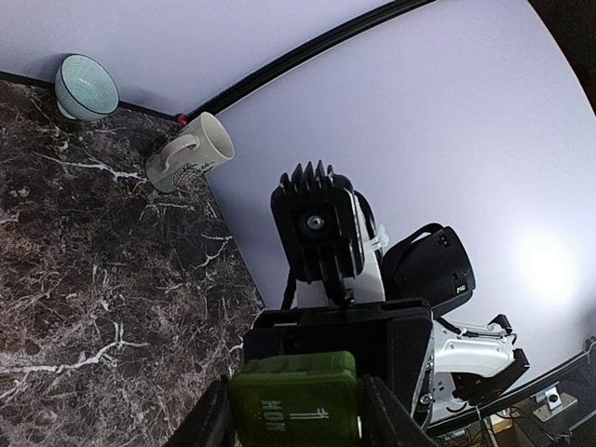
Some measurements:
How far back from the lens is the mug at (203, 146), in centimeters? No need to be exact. 47 centimeters
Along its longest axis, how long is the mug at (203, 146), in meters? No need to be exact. 0.16 meters
